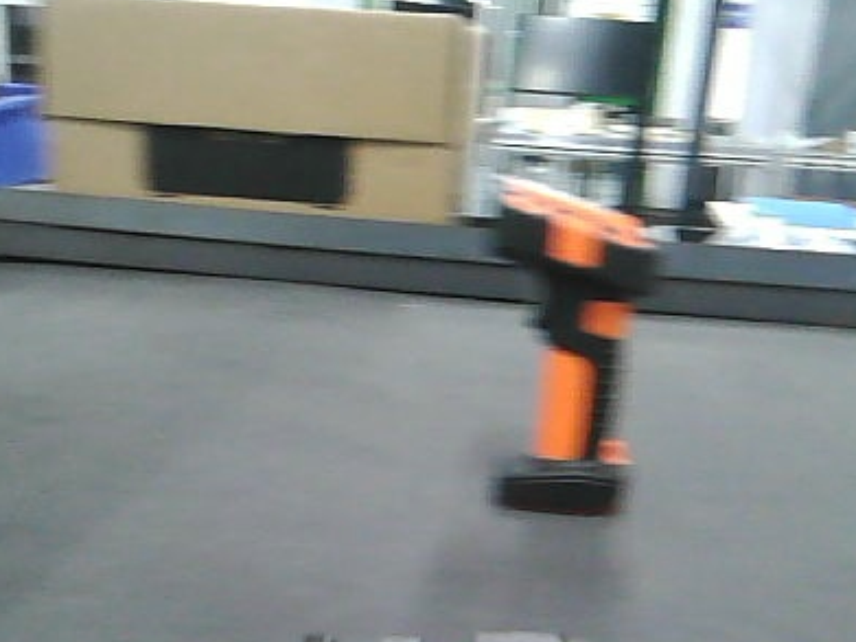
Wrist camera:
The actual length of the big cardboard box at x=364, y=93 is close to 486 mm.
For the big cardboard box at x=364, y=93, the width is 215 mm.
